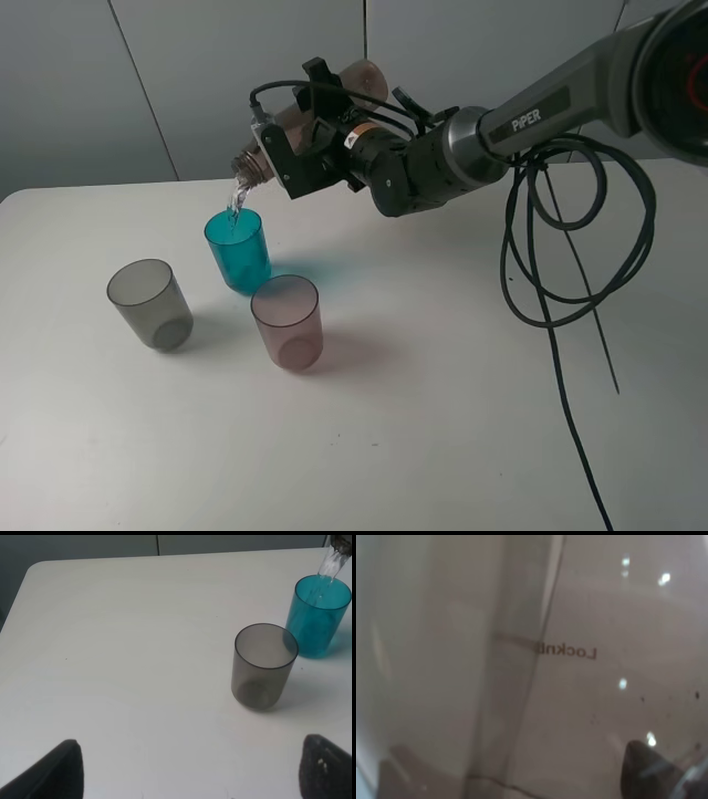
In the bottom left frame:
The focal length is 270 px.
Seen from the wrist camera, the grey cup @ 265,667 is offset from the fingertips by four inches right.
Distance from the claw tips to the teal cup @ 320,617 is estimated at fourteen inches.
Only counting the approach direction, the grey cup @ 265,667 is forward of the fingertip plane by eight inches.
